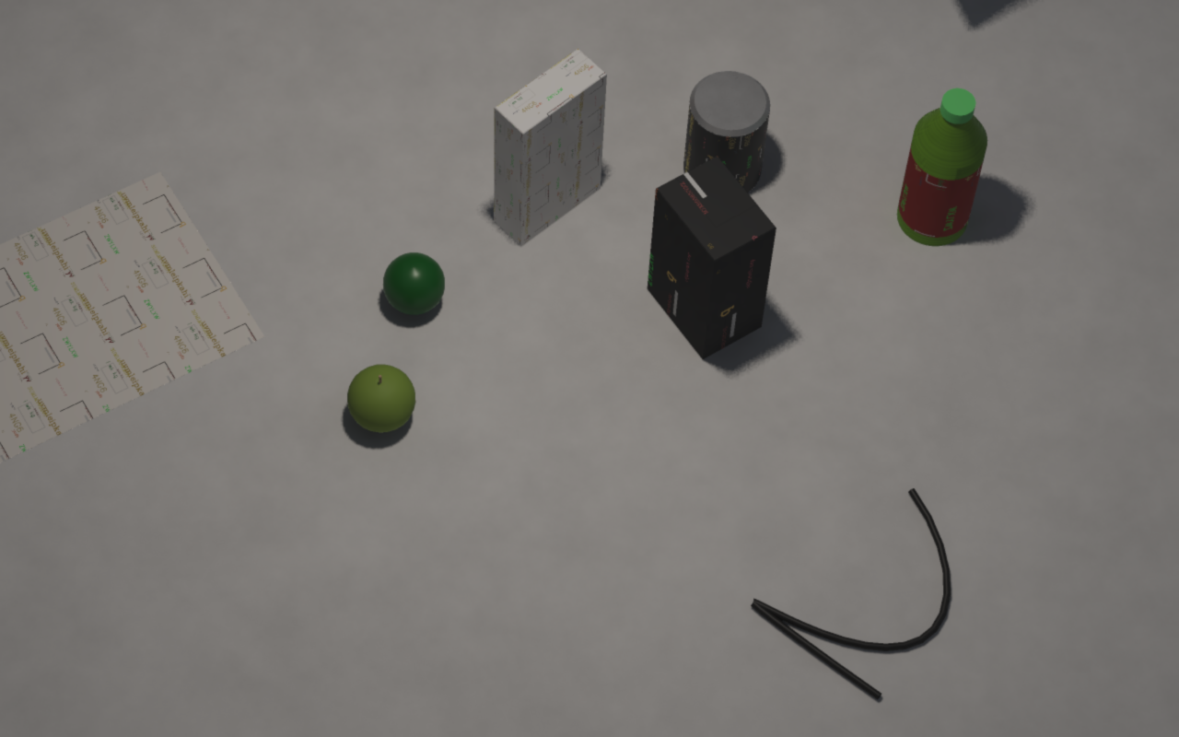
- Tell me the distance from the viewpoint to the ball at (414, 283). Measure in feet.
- 8.7 feet
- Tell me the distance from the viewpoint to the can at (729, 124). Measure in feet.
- 8.8 feet
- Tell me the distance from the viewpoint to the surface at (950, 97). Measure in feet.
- 8.6 feet
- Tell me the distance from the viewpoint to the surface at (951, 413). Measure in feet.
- 8.7 feet
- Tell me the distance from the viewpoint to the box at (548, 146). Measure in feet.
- 8.7 feet
